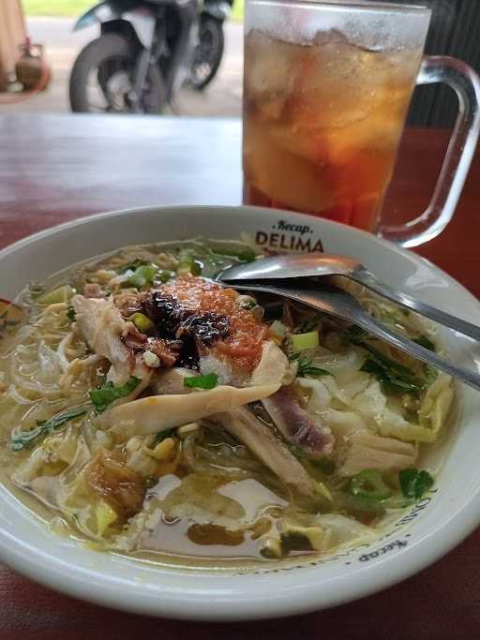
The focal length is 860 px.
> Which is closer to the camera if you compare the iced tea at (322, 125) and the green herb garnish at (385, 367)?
Closer: the green herb garnish
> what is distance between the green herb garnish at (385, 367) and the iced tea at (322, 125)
Somewhere around 13 cm.
